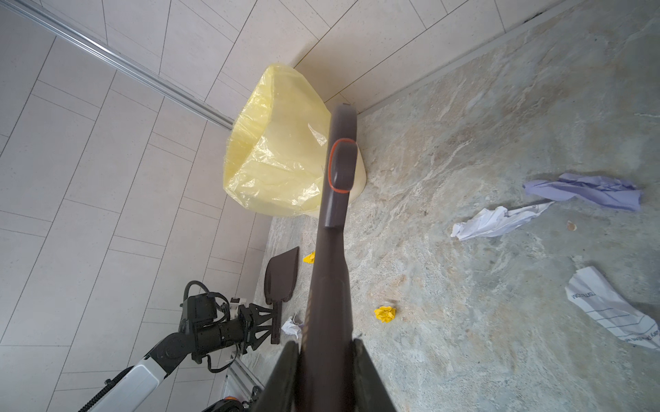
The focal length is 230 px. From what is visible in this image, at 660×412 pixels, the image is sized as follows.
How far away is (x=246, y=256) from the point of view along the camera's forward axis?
2.872 feet

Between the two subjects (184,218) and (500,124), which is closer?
(500,124)

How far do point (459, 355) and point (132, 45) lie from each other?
960mm

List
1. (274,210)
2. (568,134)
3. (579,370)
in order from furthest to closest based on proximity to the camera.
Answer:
(274,210) → (568,134) → (579,370)

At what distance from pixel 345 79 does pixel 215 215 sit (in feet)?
1.906

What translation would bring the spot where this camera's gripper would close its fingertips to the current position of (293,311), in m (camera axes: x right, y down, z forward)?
(-0.066, 0.172, 0.529)

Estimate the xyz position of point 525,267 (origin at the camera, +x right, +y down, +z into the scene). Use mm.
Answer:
(258, 52, 287)

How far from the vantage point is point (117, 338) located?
0.650 metres

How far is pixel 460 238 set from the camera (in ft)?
1.112

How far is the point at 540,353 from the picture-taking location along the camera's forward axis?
25.8 cm

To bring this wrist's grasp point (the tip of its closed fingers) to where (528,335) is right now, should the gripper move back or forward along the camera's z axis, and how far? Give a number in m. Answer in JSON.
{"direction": "forward", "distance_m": 0.174}

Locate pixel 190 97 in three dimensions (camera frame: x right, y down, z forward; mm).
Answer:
(-412, -382, 750)

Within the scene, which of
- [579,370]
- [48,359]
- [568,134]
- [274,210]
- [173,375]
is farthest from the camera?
[173,375]

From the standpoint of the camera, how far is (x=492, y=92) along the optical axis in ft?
1.234

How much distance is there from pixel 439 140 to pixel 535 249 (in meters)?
0.227

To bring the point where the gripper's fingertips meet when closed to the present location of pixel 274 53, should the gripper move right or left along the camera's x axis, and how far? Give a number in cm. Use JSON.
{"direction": "left", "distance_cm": 10.1}

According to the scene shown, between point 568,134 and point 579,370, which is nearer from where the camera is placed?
point 579,370

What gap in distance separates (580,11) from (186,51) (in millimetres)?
758

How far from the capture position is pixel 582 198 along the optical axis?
0.244 meters

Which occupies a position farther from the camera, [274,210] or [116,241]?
[116,241]

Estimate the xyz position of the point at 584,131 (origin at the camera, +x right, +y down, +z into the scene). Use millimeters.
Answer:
(322, -104, 281)

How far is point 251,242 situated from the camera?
0.889m

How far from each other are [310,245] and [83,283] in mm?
607

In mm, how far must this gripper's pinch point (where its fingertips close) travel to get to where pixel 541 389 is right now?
312

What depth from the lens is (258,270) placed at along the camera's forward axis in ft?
2.954

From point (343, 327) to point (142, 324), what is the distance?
832 millimetres

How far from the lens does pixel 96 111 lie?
64.1 cm
